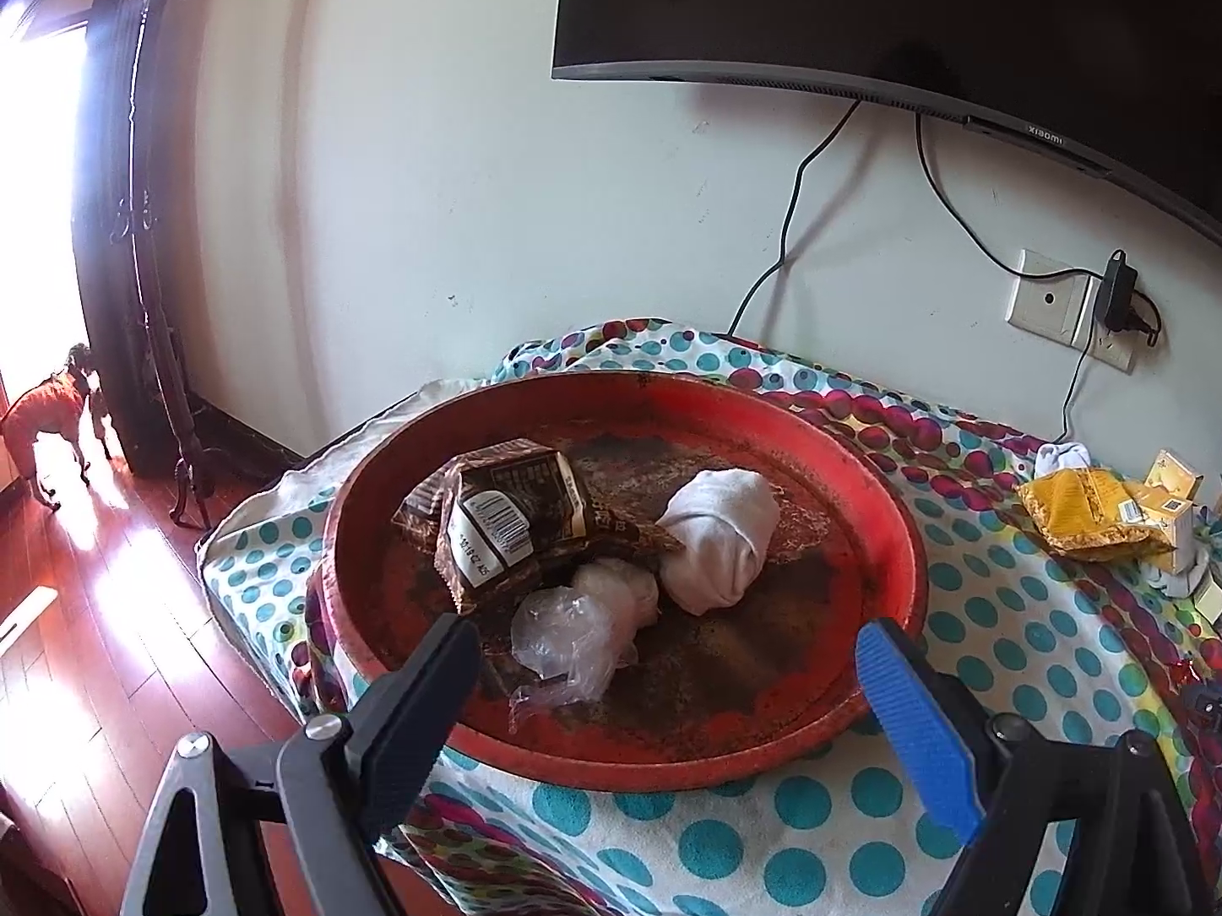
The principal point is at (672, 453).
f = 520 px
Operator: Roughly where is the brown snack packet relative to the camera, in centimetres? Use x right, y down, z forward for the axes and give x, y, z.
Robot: (-6.6, 2.0, 20.8)
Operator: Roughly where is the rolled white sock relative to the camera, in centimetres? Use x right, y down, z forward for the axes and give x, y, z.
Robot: (2.6, 3.4, 24.4)
